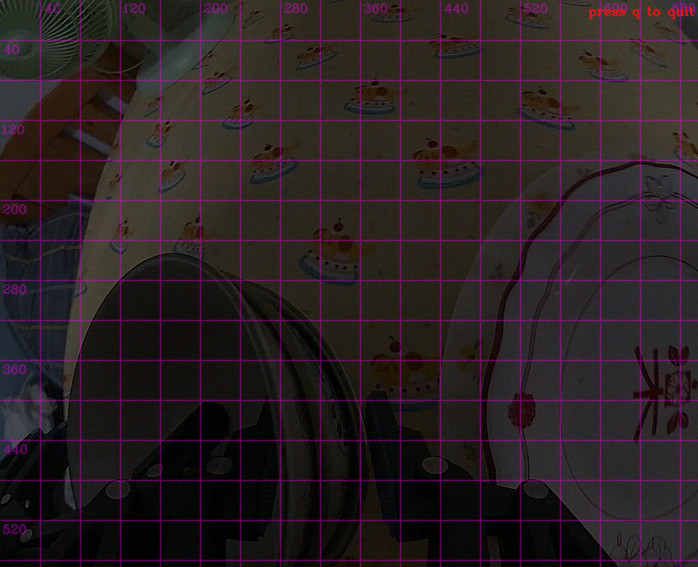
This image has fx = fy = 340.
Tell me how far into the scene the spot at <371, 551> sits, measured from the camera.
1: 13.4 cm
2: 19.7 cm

1

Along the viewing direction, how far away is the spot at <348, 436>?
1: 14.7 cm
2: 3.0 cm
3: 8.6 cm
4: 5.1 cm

3

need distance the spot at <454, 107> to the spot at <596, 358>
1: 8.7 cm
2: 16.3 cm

2

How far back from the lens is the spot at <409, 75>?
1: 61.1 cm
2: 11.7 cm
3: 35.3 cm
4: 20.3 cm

4

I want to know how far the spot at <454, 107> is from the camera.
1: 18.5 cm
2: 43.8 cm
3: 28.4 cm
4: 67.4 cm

1

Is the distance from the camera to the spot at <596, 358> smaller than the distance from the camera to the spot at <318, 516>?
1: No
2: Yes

1

